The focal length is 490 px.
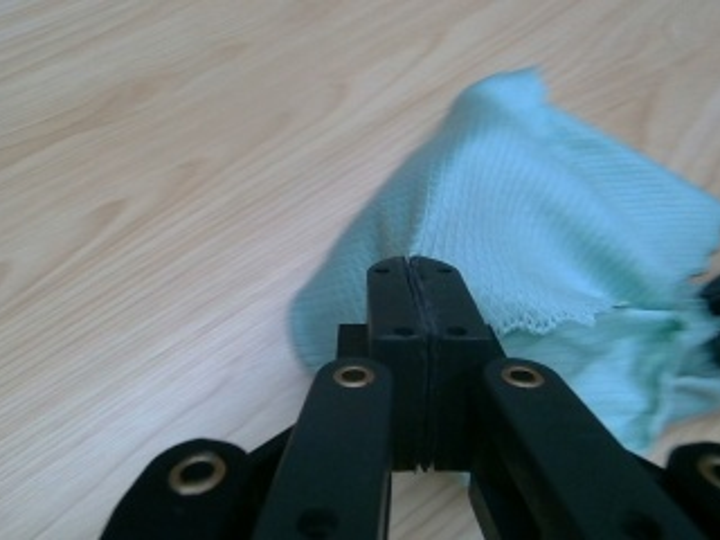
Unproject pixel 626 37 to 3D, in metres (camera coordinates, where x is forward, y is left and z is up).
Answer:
(0.260, -0.143, 0.125)

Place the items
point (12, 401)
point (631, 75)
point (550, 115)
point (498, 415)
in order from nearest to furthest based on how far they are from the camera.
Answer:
point (498, 415) < point (12, 401) < point (550, 115) < point (631, 75)

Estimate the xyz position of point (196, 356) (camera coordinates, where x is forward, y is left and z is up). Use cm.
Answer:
(17.3, 5.8, -3.1)

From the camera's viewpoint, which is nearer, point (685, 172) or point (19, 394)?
point (19, 394)

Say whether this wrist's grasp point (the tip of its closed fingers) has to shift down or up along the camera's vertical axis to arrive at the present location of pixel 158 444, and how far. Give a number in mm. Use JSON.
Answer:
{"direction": "down", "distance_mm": 49}

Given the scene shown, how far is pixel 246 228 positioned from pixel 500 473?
154 millimetres

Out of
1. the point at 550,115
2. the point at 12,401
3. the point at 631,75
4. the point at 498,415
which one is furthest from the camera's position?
the point at 631,75

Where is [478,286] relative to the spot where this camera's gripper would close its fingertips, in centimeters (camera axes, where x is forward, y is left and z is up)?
(4.4, -2.8, 0.2)

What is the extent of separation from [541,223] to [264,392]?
0.112 meters

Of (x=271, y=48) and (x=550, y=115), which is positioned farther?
(x=271, y=48)

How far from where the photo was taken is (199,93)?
0.787ft

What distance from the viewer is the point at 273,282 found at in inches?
7.38

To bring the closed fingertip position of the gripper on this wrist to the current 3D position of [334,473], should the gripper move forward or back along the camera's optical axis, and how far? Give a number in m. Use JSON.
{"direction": "back", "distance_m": 0.058}

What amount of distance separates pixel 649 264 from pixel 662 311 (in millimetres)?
23

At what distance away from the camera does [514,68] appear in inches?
9.75

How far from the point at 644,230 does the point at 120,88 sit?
0.818ft

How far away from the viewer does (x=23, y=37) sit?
26.3 cm

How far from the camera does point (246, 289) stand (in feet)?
0.610

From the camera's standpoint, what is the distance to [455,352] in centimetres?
8.2

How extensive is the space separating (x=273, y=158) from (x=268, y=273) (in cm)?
5.9

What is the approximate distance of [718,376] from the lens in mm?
160

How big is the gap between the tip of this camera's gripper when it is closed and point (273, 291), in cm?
8.3

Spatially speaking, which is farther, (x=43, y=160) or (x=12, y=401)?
(x=43, y=160)

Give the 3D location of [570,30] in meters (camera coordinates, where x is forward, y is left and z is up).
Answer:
(0.264, -0.114, 0.130)

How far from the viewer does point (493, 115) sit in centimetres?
18.9

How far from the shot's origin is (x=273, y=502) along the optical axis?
0.167ft

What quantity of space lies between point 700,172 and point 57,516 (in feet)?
0.911
